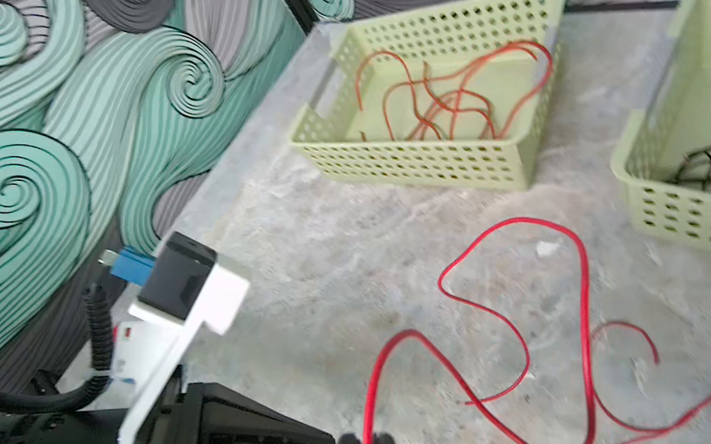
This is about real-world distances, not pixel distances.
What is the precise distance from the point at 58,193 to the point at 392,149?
20.01 inches

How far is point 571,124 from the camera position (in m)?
0.474

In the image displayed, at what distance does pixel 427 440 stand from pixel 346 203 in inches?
11.01

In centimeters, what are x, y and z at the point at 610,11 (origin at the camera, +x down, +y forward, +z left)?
(-23.9, 52.7, -30.8)

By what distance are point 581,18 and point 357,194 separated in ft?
1.134

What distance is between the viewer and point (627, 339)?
350 mm

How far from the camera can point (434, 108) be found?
0.579 m

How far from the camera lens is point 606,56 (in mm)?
498

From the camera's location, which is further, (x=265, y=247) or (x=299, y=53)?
(x=299, y=53)

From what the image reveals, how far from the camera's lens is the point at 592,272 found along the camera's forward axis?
0.388m

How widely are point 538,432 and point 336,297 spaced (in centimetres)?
23.5

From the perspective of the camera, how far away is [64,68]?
631 mm

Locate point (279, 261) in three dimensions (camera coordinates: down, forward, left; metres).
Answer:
(0.046, 0.575, 0.095)

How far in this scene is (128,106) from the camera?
70.5 cm

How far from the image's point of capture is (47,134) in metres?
0.635

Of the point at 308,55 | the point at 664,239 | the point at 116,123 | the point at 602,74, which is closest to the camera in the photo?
the point at 664,239

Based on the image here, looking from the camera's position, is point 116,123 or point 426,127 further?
point 116,123

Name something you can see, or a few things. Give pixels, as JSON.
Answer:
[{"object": "red cable", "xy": [587, 336]}]
